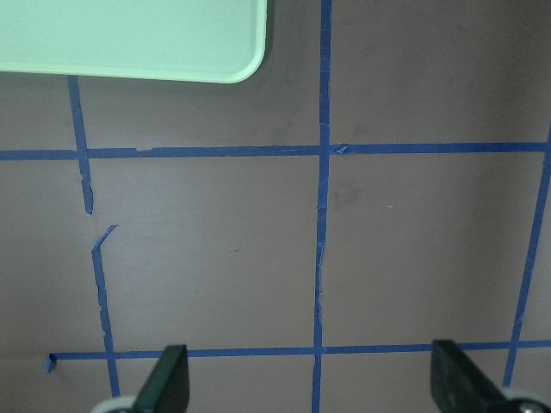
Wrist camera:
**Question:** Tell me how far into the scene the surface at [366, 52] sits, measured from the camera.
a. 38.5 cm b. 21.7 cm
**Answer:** a

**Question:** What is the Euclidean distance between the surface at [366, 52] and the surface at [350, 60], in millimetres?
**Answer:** 16 mm

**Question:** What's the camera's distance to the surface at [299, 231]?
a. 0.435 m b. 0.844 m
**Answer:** a

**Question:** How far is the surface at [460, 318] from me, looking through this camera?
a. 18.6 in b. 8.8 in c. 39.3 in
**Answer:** a

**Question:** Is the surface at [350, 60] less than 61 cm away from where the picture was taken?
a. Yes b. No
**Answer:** a

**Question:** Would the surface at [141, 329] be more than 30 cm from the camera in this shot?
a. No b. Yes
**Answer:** b

